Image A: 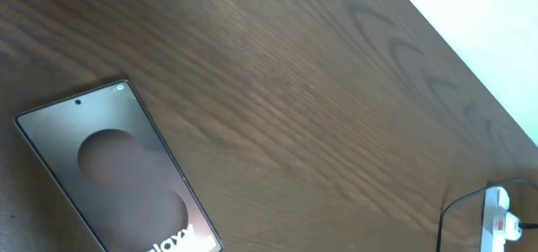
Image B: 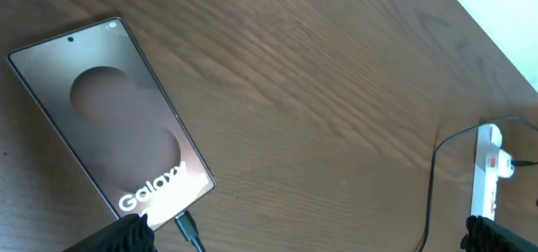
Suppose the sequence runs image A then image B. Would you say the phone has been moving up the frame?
Yes
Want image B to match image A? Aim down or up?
Up
